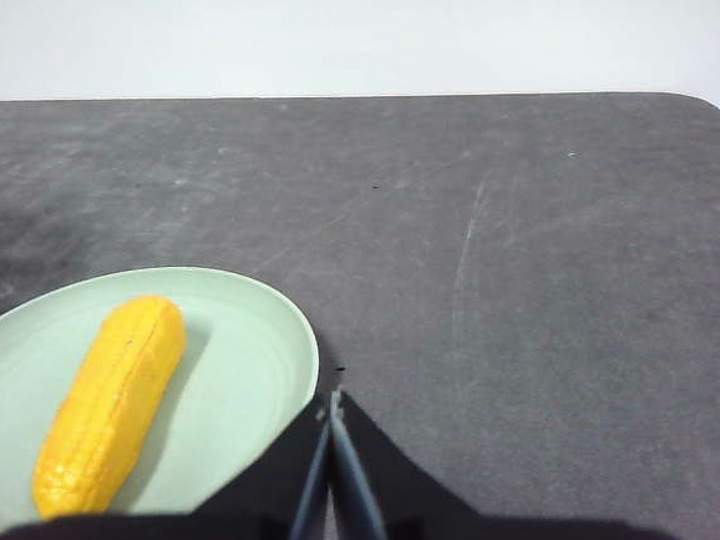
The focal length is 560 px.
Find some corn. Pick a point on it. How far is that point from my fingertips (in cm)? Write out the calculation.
Where the fingertips would meet: at (330, 406), depth ≈ 13.4 cm
Corn: at (90, 449), depth ≈ 22.8 cm
Forward = object depth - fingertip depth = 22.8 - 13.4 = 9.4 cm
Right of the fingertips ≈ -9.7 cm
Down from the fingertips ≈ 3.5 cm
Total distance = √(forward² + right² + down²) = √(9.4² + (-9.7)² + 3.5²) = 14.0 cm
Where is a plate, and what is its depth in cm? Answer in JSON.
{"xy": [244, 377], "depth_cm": 30.6}
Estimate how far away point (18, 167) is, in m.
0.587
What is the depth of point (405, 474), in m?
0.091
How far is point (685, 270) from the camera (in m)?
0.376
